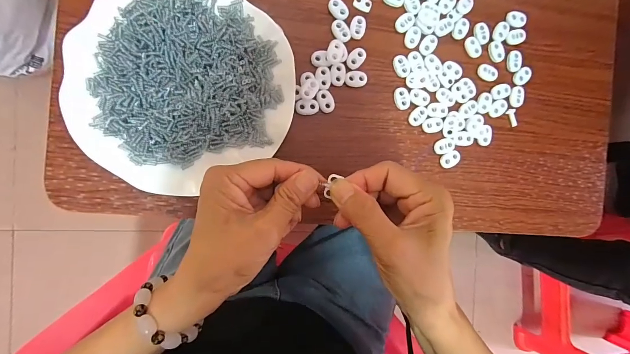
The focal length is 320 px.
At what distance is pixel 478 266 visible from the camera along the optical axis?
36.26 inches

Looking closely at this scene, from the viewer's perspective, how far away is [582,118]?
36.2cm

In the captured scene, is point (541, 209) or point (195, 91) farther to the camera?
point (541, 209)

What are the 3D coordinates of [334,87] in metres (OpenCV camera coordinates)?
(0.019, -0.089, 0.314)

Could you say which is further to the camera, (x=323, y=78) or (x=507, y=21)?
(x=507, y=21)

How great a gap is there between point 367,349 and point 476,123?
1.069 feet

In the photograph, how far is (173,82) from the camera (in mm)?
279

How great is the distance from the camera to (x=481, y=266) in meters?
0.920

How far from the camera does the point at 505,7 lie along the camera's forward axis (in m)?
0.350

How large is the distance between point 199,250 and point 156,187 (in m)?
0.100

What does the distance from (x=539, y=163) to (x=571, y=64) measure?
120mm

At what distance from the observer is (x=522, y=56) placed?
0.349 metres

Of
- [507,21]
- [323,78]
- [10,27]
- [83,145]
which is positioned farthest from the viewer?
[10,27]

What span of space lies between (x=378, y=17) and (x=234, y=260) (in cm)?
27.6

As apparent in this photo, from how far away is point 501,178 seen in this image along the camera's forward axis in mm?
354

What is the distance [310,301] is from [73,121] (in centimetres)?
33.9

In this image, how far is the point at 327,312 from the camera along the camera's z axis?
43.0cm

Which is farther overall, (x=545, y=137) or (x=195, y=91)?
(x=545, y=137)

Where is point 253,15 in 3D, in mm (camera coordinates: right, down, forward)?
(-55, -145, 283)

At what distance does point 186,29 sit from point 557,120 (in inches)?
15.77

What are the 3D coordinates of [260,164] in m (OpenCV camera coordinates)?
(-0.039, -0.009, 0.227)

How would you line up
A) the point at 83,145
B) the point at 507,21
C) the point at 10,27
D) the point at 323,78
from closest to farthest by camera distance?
1. the point at 83,145
2. the point at 323,78
3. the point at 507,21
4. the point at 10,27

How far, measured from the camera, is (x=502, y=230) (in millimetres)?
351
